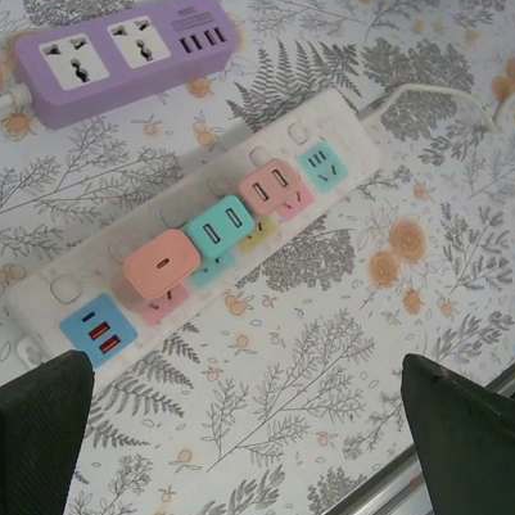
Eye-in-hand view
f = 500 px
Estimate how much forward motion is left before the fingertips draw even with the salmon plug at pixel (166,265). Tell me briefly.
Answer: Approximately 111mm.
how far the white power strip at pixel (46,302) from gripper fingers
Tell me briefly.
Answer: About 182mm straight-line.
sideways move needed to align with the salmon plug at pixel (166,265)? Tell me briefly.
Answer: About 44mm to the left, I think.
